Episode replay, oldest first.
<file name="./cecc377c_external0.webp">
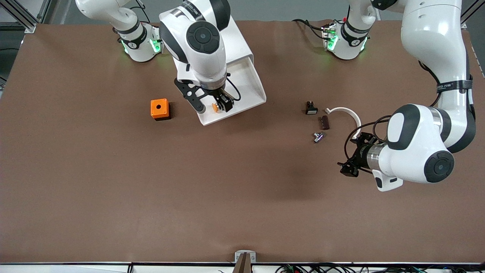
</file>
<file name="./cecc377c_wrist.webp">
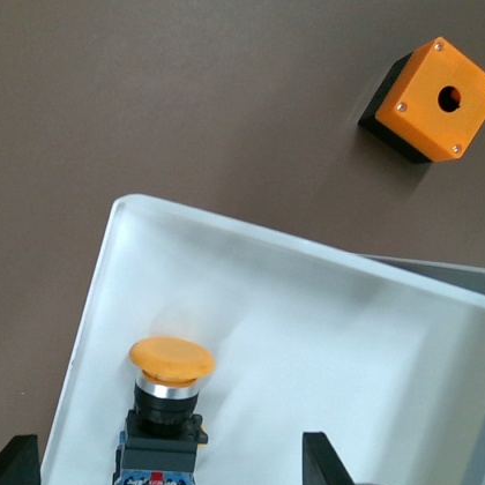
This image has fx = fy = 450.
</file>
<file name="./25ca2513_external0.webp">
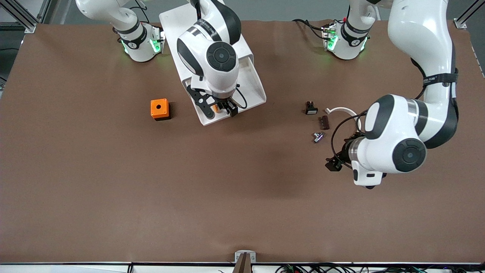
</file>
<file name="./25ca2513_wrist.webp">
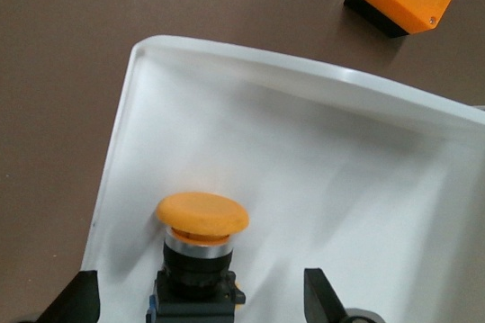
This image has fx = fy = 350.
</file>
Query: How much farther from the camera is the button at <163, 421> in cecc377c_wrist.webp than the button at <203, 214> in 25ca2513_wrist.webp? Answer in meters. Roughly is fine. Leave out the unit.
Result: 0.06
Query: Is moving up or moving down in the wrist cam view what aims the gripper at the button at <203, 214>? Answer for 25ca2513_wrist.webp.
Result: up
